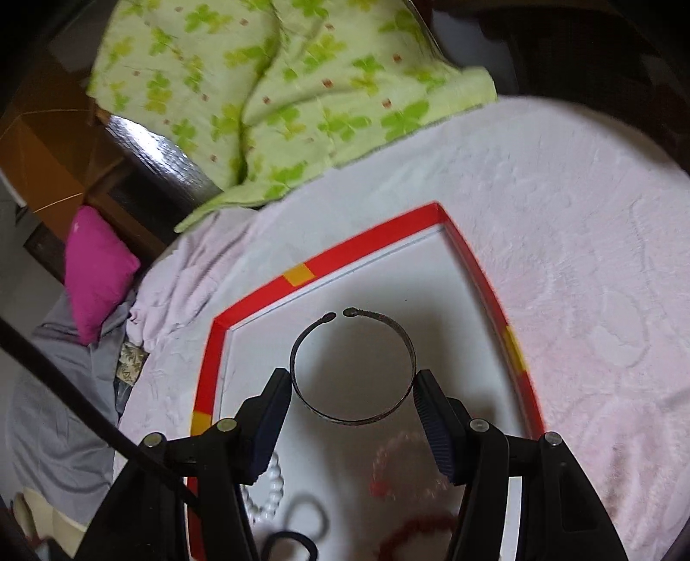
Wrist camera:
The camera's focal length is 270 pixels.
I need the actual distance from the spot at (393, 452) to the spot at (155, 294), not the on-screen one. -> Measured point to point, the spot at (393, 452) and the spot at (155, 294) are 58.3 cm apart.
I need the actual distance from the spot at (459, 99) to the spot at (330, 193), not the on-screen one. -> Measured point to point, the spot at (459, 99) and the spot at (330, 193) are 27.2 cm apart.
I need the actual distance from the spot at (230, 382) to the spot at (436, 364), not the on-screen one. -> Measured point to point, the spot at (230, 382) and the spot at (436, 364) are 20.1 cm apart.
